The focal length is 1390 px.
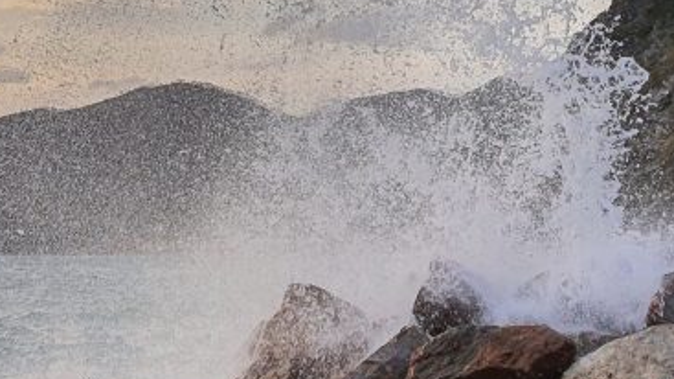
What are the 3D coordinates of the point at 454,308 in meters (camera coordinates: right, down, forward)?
(1.19, 1.20, 14.03)

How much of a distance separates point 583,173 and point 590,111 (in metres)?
0.99

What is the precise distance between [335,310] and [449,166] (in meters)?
3.62

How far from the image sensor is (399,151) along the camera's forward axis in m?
19.7

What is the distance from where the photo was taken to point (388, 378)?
13060 mm

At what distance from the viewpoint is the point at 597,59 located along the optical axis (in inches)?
738

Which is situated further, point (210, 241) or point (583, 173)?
point (210, 241)

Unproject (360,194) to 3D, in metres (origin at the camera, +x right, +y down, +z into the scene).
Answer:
(0.36, 0.07, 20.62)

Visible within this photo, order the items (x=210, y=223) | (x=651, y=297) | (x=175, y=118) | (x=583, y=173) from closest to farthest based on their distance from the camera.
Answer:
(x=651, y=297) < (x=583, y=173) < (x=210, y=223) < (x=175, y=118)

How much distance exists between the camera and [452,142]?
62.7 ft

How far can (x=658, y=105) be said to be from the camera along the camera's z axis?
203 ft

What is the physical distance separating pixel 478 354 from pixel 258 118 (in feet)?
44.3

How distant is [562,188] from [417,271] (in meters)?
2.30

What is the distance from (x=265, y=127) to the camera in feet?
78.2

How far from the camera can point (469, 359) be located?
11673 mm

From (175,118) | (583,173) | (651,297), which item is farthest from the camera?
(175,118)

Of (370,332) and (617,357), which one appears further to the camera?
(370,332)

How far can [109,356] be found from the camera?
3513cm

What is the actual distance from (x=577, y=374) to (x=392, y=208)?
29.0 ft

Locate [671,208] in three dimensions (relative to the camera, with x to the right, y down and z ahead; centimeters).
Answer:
(1326, 75, 5452)

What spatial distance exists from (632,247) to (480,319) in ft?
7.01

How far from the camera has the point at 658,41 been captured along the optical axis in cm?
6545

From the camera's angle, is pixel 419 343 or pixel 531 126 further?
pixel 531 126
